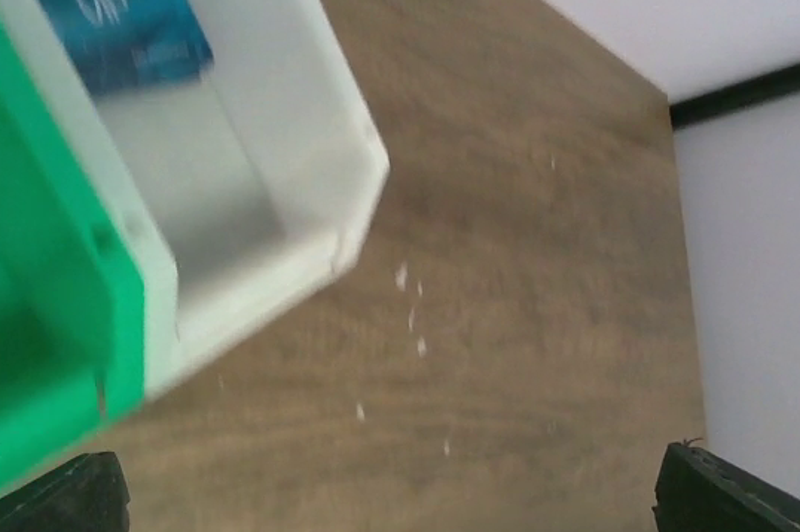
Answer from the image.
My camera shows the blue VIP credit card seen at (122, 18); should I move up or down in this frame to point straight at it? Use a full sentence. -> For the fingers to point right at the blue VIP credit card seen at (122, 18), the wrist-cam view says move up.
The blue VIP credit card seen at (122, 18) sideways from the fingers: how far? Answer in m. Use a full sentence. -> Lining my fingers up with the blue VIP credit card seen at (122, 18) takes a sideways move of 0.111m to the left.
Along the approach vector, what's the offset from the TCP to the blue VIP credit card seen at (122, 18)? Answer in m. Use a full sentence. -> The gripper's remaining advance to be level with the blue VIP credit card seen at (122, 18) is 0.191m.
